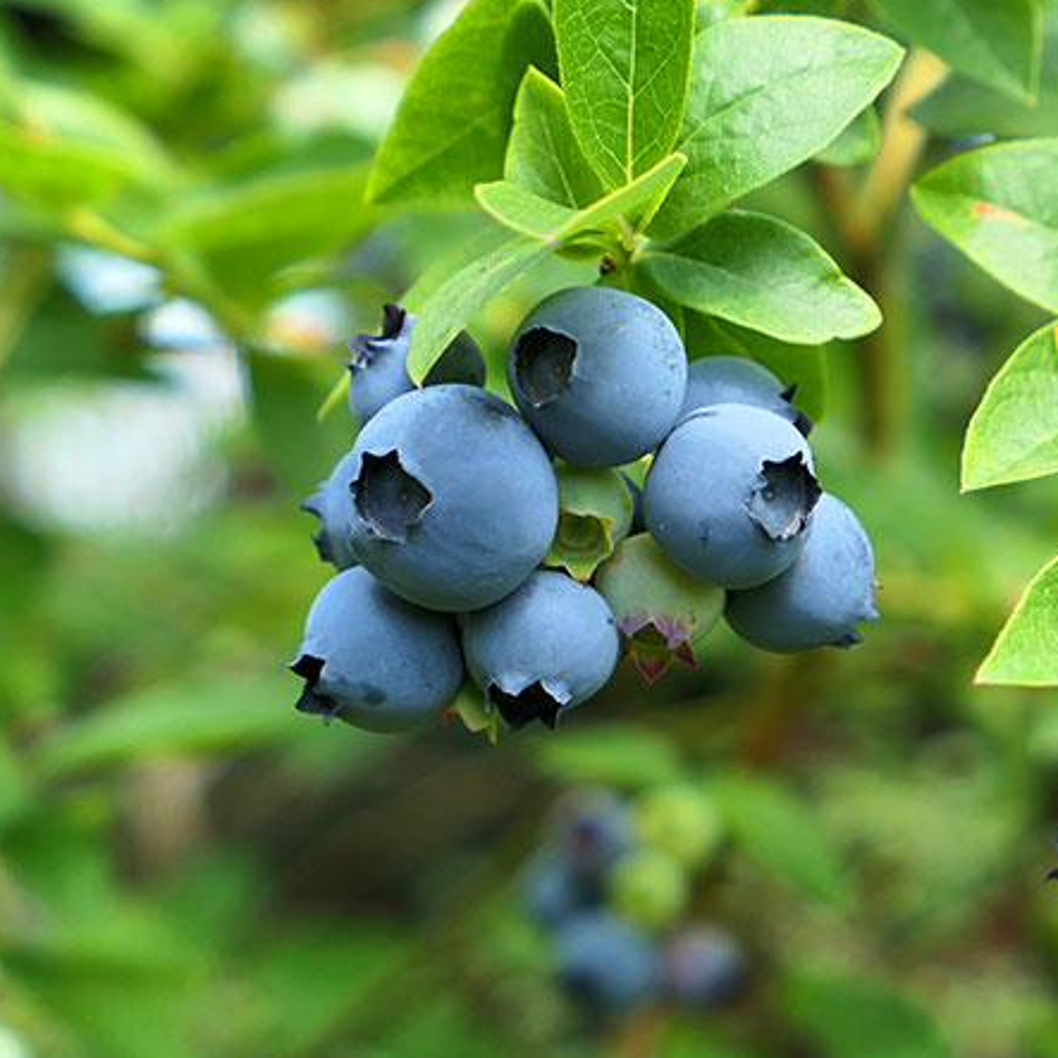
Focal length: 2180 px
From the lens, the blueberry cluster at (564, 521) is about 15 centimetres away.
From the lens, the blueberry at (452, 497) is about 14 centimetres away.
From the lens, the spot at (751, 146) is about 15 centimetres away.
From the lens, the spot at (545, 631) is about 15 centimetres away.
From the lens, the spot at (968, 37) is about 18 centimetres away.
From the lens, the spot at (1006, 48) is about 18 centimetres away.
